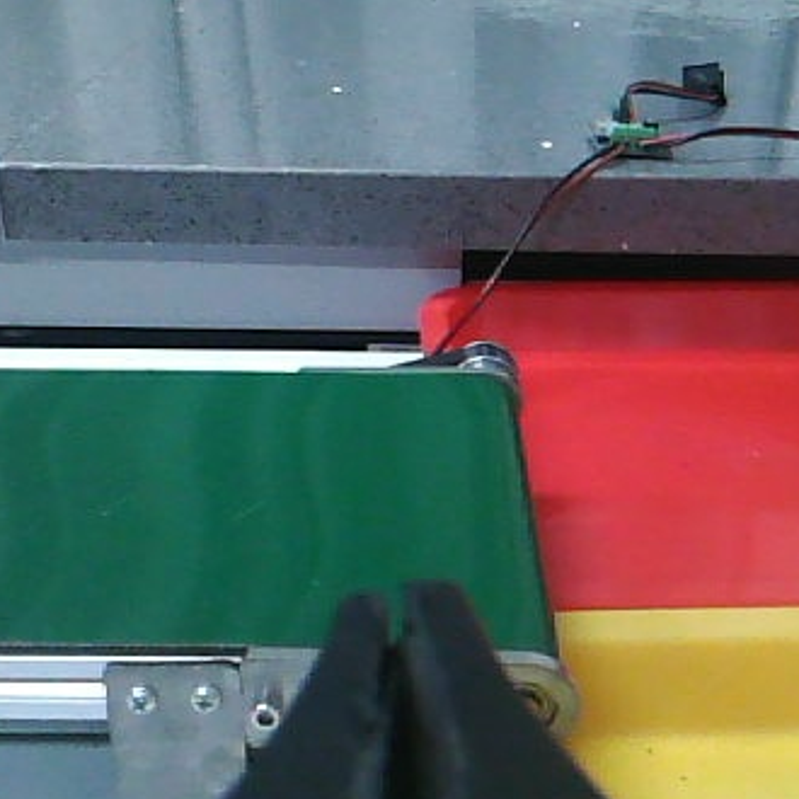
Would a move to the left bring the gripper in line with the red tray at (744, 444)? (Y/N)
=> N
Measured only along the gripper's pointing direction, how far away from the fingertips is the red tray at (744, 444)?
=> That'd be 14.7 in.
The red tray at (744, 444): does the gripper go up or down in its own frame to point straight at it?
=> Move down.
